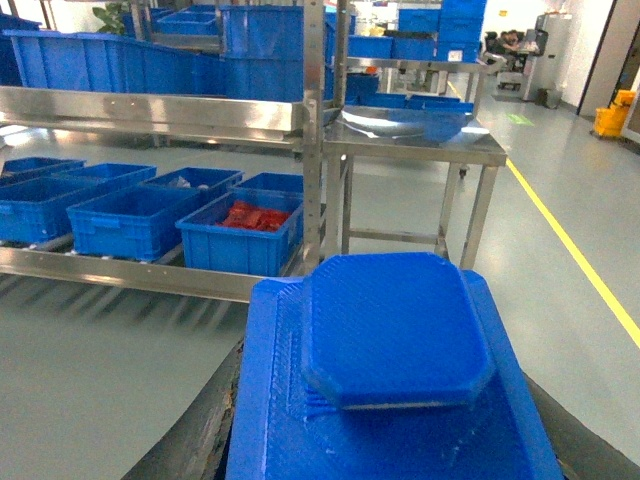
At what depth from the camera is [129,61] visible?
1165 mm

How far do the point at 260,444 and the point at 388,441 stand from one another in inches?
0.79

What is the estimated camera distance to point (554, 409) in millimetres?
71

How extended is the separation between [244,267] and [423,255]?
1.304m

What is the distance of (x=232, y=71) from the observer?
1504 millimetres

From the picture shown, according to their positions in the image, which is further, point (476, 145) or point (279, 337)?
point (476, 145)

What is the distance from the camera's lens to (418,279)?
70mm

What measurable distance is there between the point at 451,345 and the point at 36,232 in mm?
1792

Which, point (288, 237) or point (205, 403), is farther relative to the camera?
point (288, 237)

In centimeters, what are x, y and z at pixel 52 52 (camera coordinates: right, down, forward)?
(-78.2, -55.7, 113.6)

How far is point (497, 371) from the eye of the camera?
0.240 ft

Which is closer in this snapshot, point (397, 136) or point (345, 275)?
point (345, 275)

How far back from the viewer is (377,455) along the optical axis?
2.47 inches

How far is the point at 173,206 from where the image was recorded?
1.511 m

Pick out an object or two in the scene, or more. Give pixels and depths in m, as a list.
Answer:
- blue bin [131, 228]: 1.380 m

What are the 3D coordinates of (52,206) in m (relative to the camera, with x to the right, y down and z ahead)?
(-1.028, -0.160, 1.492)

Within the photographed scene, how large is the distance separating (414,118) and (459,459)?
1.655 metres

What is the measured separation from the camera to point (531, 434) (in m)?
0.065
